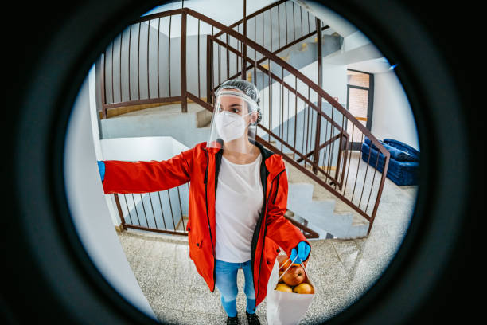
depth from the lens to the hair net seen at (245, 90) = 92.6 centimetres.
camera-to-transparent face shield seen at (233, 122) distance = 88.7 centimetres.
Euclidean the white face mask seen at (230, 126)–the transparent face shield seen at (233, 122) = 2.1 centimetres.
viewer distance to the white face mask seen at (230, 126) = 88.1 centimetres.
